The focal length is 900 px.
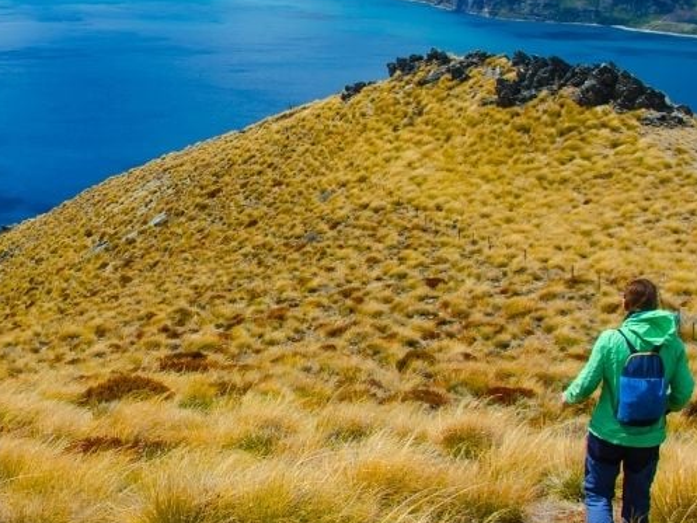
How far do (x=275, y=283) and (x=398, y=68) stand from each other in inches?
1135

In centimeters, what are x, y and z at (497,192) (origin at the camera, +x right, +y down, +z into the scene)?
(594, -292, 3881)

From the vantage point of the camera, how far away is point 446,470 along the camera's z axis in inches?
410

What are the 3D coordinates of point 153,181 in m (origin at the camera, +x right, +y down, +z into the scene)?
(-11.50, -4.67, 51.77)

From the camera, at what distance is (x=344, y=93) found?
188 ft

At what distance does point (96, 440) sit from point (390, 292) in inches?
680

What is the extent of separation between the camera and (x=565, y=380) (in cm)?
1992

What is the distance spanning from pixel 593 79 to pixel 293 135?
1596 cm

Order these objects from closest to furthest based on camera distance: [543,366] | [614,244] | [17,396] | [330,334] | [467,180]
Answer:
[17,396]
[543,366]
[330,334]
[614,244]
[467,180]

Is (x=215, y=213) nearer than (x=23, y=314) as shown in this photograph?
No

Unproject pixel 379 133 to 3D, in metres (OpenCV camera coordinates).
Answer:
(1.51, -6.80, 48.32)

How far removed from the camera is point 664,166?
39214 millimetres

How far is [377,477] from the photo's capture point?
975 cm

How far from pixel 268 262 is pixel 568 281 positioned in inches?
448

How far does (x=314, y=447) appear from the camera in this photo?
12.0m

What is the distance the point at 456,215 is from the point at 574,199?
15.6 feet

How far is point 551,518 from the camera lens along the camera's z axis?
10114mm

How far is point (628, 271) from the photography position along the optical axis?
28176 mm

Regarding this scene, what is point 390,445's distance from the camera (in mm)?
11466

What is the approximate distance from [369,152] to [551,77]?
34.7 feet

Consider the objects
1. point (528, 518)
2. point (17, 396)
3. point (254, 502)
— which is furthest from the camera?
point (17, 396)

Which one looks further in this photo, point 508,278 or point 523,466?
point 508,278
